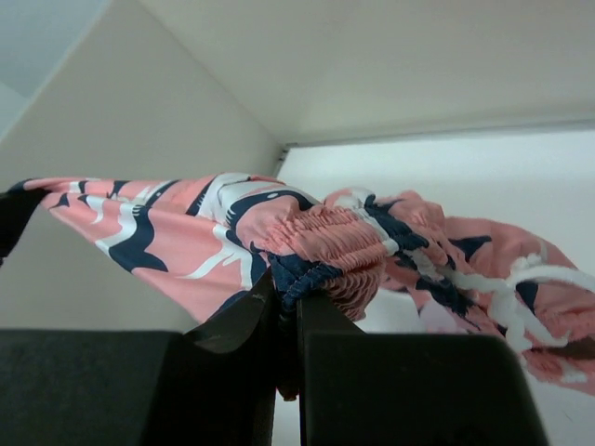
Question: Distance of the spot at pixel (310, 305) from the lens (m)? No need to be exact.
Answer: ~0.10 m.

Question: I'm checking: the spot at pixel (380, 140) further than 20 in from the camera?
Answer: Yes.

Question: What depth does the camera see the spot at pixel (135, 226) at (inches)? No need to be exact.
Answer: ~9 in.

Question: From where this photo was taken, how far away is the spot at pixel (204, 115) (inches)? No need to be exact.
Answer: ~36 in.

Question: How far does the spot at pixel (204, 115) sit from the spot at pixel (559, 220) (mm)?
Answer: ~793 mm.

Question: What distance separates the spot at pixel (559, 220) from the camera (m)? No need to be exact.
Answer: ~0.56 m.

